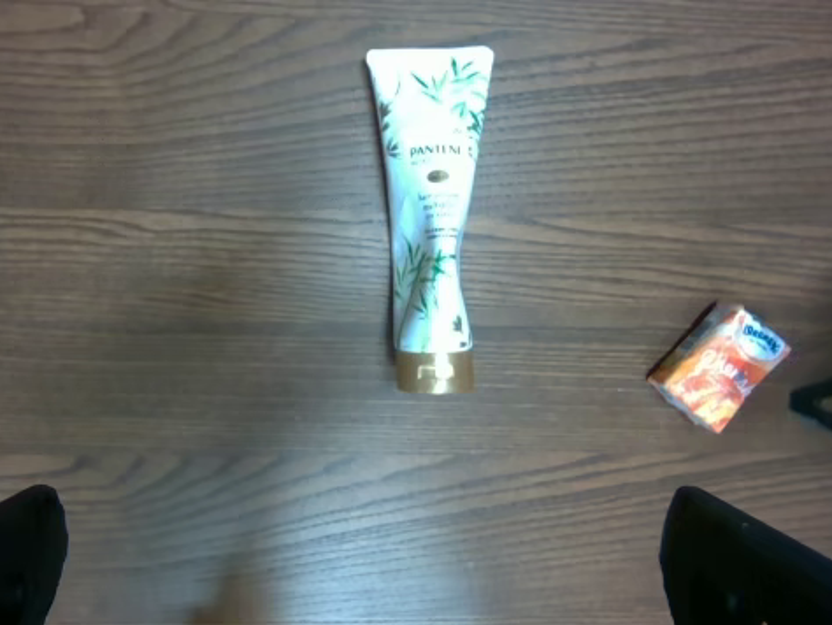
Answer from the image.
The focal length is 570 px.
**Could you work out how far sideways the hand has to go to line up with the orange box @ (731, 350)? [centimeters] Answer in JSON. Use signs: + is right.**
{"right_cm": 24.2}

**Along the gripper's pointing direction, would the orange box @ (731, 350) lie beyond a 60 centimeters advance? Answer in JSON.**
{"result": false}

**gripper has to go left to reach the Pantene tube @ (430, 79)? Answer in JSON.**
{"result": false}

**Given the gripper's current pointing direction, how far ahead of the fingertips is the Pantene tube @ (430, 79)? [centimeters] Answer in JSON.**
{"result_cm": 30.2}

